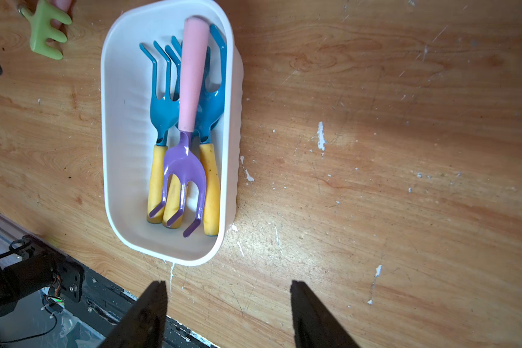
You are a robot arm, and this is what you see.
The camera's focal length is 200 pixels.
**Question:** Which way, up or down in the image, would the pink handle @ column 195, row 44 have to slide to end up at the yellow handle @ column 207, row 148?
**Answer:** down

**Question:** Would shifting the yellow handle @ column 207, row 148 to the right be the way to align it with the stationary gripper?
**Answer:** yep

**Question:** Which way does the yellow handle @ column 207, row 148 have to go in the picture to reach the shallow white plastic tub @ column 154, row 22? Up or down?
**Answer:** up

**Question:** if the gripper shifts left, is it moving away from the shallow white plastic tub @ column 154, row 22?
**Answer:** nope

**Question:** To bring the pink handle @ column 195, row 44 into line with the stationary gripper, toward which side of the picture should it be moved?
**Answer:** right

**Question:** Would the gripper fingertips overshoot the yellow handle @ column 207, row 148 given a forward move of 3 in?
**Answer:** nope

